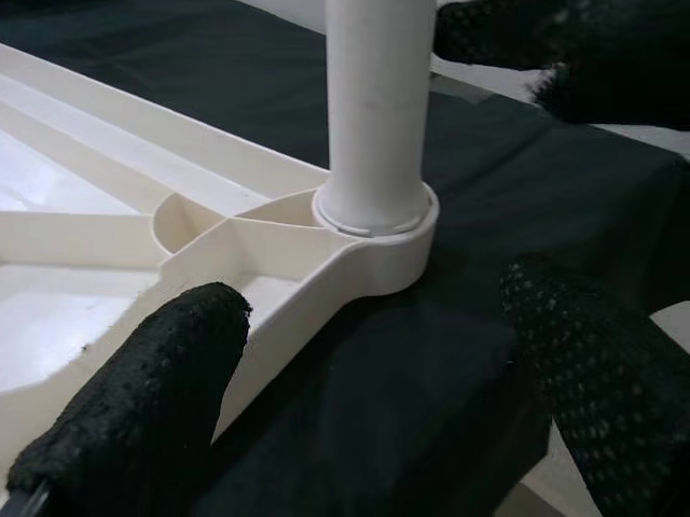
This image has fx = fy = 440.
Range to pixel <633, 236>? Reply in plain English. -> The depth is 0.298 meters.
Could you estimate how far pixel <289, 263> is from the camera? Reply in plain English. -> That's 0.235 meters.
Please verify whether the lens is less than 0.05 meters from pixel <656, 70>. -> no
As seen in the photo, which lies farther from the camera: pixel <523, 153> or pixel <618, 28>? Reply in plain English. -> It's pixel <523, 153>.
